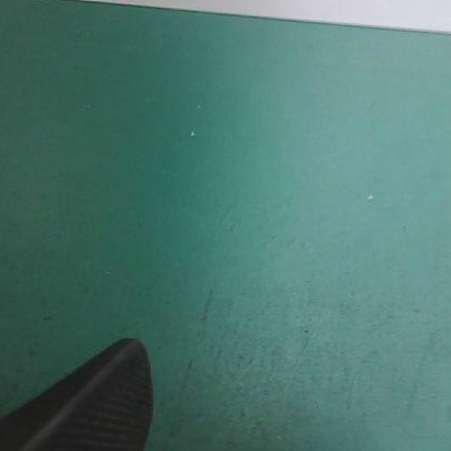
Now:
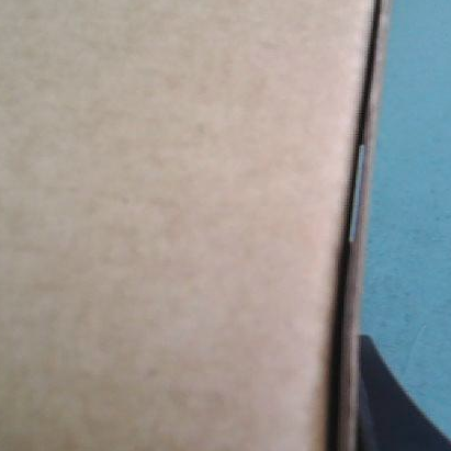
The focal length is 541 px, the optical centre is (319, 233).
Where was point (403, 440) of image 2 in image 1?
on the gripper
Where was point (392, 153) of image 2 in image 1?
[314, 250]
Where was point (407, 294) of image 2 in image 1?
[342, 355]
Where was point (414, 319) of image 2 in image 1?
[349, 372]
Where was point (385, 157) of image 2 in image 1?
[310, 254]
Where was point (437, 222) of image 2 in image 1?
[354, 296]
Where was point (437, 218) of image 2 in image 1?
[353, 294]
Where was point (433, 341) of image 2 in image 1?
[365, 385]
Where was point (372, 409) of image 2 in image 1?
on the gripper
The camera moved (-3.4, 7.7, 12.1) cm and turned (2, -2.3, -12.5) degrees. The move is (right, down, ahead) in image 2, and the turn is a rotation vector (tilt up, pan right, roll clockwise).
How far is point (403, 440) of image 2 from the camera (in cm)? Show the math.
In image 1: it moves with the camera, so can't triangulate
Depth: about 7.9 cm
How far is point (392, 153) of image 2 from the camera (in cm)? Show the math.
In image 1: (314, 250)
Lens distortion: small
Corrected for the turn = (314, 250) rotated by (-2, 2.3, 12.5) degrees = (330, 270)
Parallax in y = 270 - 153 = 117 px
Pixels from centre = 270 - 233 = 37 px
Depth = (focal length * move down - pixels from centre * move ahead) / parallax = (541 * 7.7 - 37 * 12.1) / 117 = (4165.7 - 447.7) / 117 = 3718 / 117 = 31.8 cm
